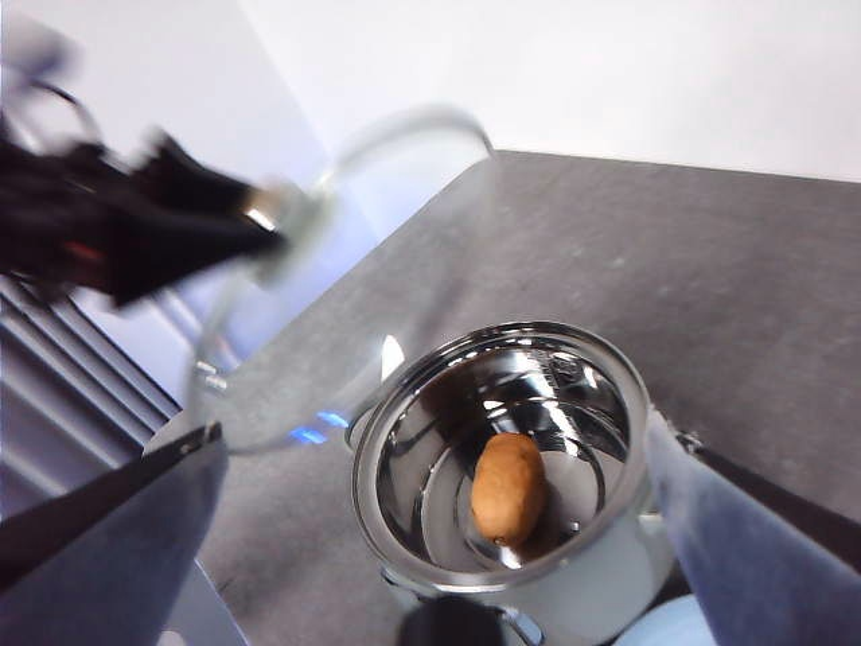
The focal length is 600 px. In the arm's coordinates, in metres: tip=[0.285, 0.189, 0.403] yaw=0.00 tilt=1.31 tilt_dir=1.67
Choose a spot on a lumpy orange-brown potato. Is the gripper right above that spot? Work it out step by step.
Lumpy orange-brown potato: pixel (510, 486)
Where the gripper would land: below the image
Gap right in the image ≈ -0.037 m
Gap up in the image ≈ 0.196 m
Image right, in the arm's axes = (cos(yaw), sin(yaw)) = (cos(0.00), sin(0.00)) = (1.000, 0.000)
Image up, in the arm's axes = (-sin(yaw), cos(yaw)) = (0.000, 1.000)
Move = gap right × image right + gap up × image up = -0.037 × (1.000, 0.000) + 0.196 × (0.000, 1.000) = (-0.037, 0.196) m
Goal = tip + move = (0.285, 0.189) + (-0.037, 0.196) = (0.248, 0.385) m
Distance to move = √((-0.037)² + 0.196²) = 0.199 m
Lined up (within 0.02 m)? 0.199 ≥ 0.02, so no
